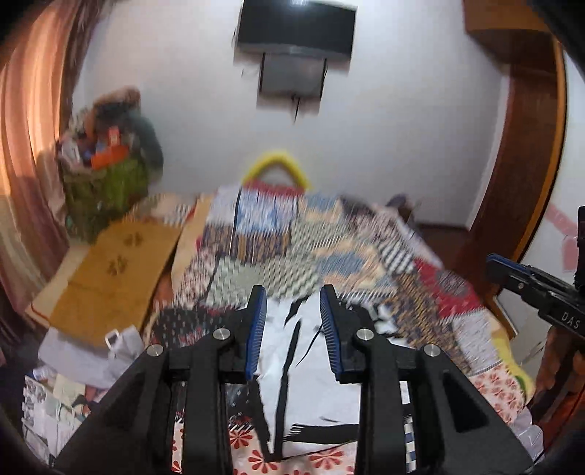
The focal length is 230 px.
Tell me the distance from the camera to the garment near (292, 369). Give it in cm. Its depth is about 28.8cm.
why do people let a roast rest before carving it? resting helps the meat hold onto its juices when you cut it.
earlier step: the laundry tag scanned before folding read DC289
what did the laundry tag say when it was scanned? the laundry tag read DC289.
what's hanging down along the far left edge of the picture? it's a peach-coloured curtain.
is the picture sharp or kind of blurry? kind of blurry
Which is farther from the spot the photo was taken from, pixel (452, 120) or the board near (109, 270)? Pixel (452, 120) sits farther back.
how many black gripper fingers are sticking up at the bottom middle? two
